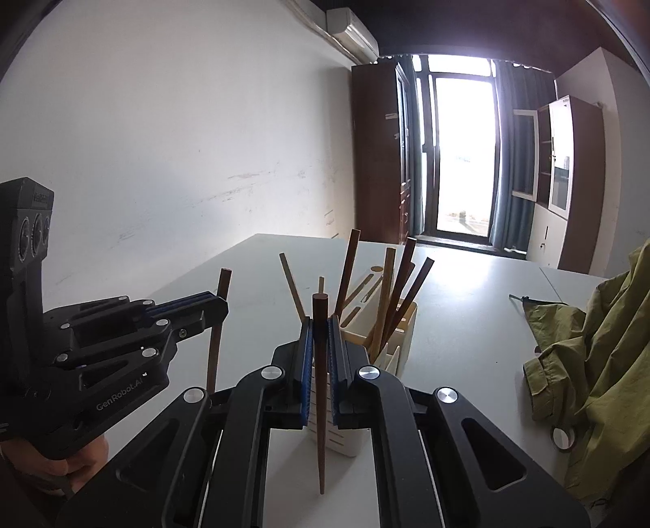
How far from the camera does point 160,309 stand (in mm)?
124

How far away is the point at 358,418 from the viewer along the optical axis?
0.066 metres

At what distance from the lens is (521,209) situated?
2.205m

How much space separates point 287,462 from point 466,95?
138.82 inches

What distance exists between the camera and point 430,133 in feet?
8.530

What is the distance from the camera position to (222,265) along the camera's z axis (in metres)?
0.809

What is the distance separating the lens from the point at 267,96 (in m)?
1.038

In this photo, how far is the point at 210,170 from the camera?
0.868 meters

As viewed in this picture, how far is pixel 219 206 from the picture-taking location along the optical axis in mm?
953

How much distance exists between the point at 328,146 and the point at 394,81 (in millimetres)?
893

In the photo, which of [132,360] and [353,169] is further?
[353,169]

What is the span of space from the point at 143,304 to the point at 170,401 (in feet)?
1.023

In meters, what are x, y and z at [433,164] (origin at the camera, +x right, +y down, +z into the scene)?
(1.364, -1.302, 2.744)

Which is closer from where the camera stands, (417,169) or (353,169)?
(353,169)

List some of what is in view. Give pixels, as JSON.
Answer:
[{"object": "cream utensil holder", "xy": [400, 325]}]

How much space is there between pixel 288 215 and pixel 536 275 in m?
1.248

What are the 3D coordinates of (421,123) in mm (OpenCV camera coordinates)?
(1198, -1800, 2569)

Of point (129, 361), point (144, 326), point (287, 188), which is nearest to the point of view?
point (129, 361)
